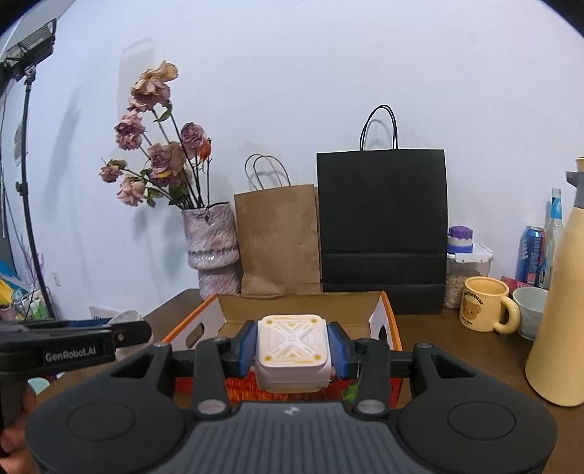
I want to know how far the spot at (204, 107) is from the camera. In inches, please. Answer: The estimated depth of the spot at (204, 107) from the camera is 24.6 in.
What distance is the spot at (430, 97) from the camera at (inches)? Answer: The camera sees the spot at (430, 97) at a depth of 18.5 in.
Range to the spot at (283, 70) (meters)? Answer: The spot at (283, 70) sits 0.542 m from the camera.
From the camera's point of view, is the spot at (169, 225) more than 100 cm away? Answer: no
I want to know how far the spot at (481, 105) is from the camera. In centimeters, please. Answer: The distance from the camera to the spot at (481, 105) is 43.5 cm.
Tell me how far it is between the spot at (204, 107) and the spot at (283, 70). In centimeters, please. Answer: Measured in 3D, the distance from the spot at (204, 107) to the spot at (283, 70) is 23.8 cm.
